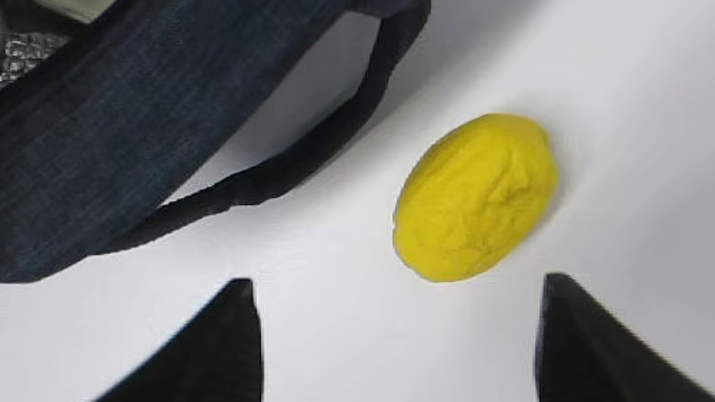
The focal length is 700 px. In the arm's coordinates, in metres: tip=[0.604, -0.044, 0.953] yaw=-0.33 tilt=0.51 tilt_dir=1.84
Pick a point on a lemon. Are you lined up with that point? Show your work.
Lemon: at (477, 198)
Spot straight below the gripper: (494, 247)
Offset right in the image ≈ -0.005 m
Offset up in the image ≈ 0.016 m
Image right, in the arm's axes = (cos(yaw), sin(yaw)) = (cos(-0.33), sin(-0.33)) = (0.946, -0.324)
Image up, in the arm's axes = (-sin(yaw), cos(yaw)) = (0.324, 0.946)
Move = offset right × image right + offset up × image up = -0.005 × (0.946, -0.324) + 0.016 × (0.324, 0.946) = (0.000, 0.017) m
Goal = tip + move = (0.604, -0.044) + (0.000, 0.017) = (0.604, -0.027) m
Distance to move = √(0.000² + 0.017²) = 0.017 m
Lined up (within 0.02 m)? 0.017 < 0.02, so yes
